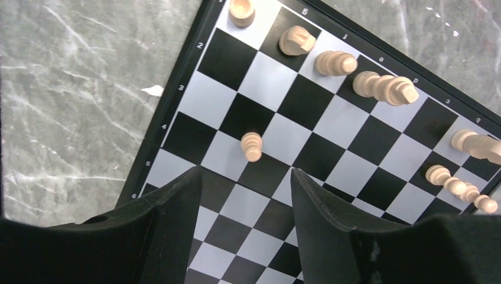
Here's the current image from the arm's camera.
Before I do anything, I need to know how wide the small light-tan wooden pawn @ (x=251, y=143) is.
0.6 inches
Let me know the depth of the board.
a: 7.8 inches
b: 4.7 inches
a: 7.8 inches
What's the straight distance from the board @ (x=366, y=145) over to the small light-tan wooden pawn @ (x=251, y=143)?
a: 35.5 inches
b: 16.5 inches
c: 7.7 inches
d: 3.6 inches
d: 3.6 inches
